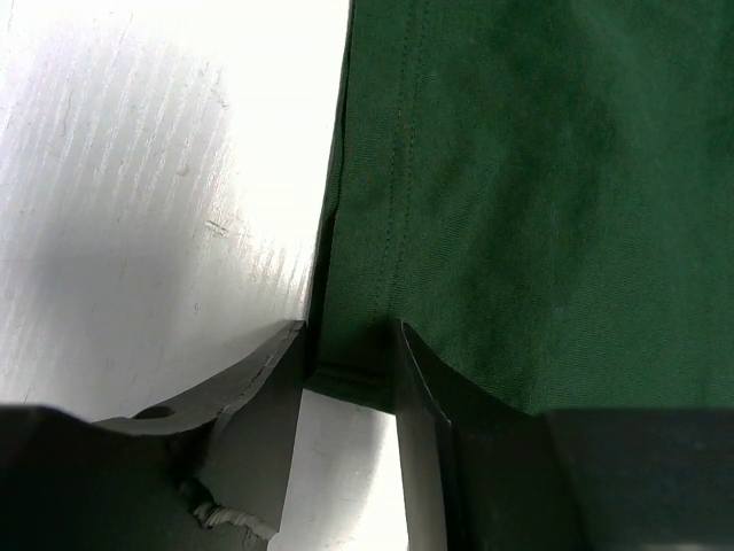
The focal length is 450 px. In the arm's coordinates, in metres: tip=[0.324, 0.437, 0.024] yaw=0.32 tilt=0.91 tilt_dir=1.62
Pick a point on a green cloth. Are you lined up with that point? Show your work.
Green cloth: pixel (531, 189)
Spot straight below the gripper: (348, 332)
Gap right in the picture ≈ 0.061 m
Gap up in the picture ≈ 0.049 m
Picture right, in the arm's axes = (cos(yaw), sin(yaw)) = (cos(0.32), sin(0.32)) = (0.949, 0.315)
Picture up, in the arm's axes = (-sin(yaw), cos(yaw)) = (-0.315, 0.949)
Move = gap right × picture right + gap up × picture up = 0.061 × (0.949, 0.315) + 0.049 × (-0.315, 0.949) = (0.042, 0.066) m
Goal = tip + move = (0.324, 0.437) + (0.042, 0.066) = (0.366, 0.503) m
Length of the move = √(0.042² + 0.066²) = 0.078 m
Lined up (within 0.02 m)? 0.078 ≥ 0.02, so no
